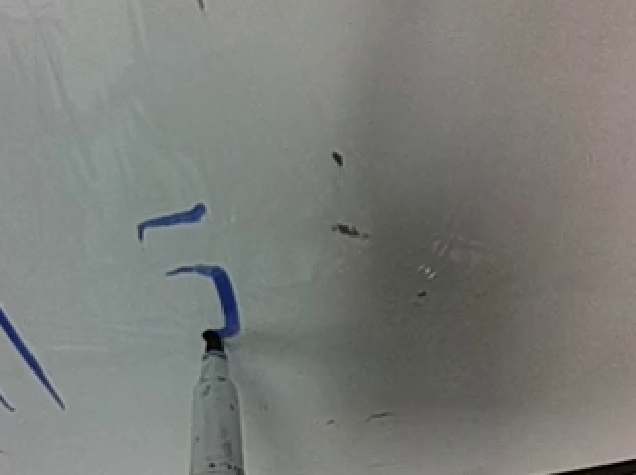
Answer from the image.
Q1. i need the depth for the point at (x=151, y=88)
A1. About 104 mm from the camera.

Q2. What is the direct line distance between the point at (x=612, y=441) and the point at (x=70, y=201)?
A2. About 131 mm, straight-line.

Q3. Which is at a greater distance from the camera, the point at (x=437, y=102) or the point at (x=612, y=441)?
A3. The point at (x=612, y=441), by depth.

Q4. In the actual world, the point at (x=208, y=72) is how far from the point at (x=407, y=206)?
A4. About 40 mm apart.

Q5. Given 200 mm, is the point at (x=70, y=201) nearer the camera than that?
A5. Yes.

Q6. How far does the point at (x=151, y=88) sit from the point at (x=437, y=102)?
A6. Estimated: 45 mm.

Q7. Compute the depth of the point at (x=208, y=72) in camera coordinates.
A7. It's 104 mm away.

